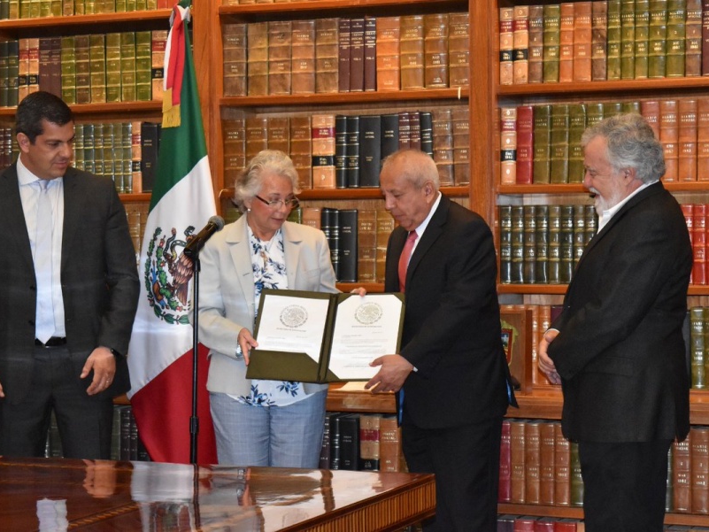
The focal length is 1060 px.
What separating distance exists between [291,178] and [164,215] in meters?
0.94

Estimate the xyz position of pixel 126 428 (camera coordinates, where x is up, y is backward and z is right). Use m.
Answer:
(-0.73, -4.70, -1.02)

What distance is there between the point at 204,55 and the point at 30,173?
1348 mm

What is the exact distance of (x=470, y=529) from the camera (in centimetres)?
347

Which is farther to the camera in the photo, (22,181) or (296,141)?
(296,141)

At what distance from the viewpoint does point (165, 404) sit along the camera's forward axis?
417 centimetres

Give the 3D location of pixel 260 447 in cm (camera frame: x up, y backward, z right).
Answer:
(-60, -346, -31)

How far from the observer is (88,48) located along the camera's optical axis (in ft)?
15.8

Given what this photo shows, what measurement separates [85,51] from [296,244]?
1.86 meters

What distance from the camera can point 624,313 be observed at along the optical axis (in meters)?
2.97

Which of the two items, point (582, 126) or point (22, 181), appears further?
point (582, 126)

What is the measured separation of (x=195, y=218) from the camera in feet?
13.8

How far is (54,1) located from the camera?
4.83 meters

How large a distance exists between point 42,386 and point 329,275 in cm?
102

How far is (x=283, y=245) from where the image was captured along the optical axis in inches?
141

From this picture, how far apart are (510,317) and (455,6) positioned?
1.35 metres

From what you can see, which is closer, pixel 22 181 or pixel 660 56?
pixel 22 181

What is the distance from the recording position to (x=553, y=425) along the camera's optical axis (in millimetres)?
4263

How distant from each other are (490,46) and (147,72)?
1.55 meters

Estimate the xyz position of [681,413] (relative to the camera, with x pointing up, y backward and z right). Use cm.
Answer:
(-43, -310, 95)

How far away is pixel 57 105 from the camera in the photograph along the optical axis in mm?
3419
